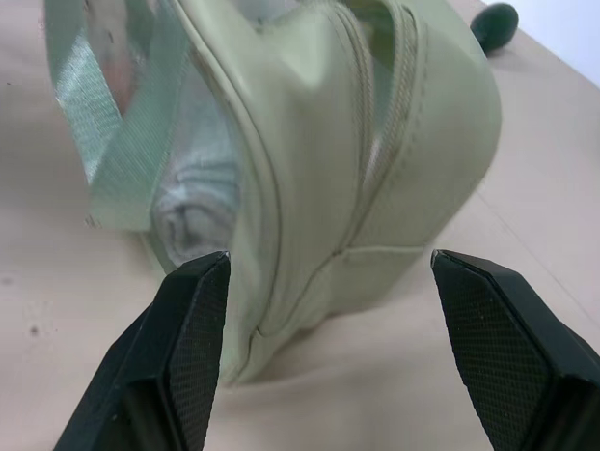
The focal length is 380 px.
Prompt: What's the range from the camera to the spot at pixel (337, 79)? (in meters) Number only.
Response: 0.101

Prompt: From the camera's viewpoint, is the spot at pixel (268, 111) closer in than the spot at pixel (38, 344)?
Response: yes

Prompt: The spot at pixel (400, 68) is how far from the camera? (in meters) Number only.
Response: 0.105

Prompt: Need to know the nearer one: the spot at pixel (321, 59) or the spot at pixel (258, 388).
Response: spot at pixel (321, 59)

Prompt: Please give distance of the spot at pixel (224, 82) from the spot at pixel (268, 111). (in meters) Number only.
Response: 0.013

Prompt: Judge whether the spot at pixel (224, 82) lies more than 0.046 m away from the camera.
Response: yes

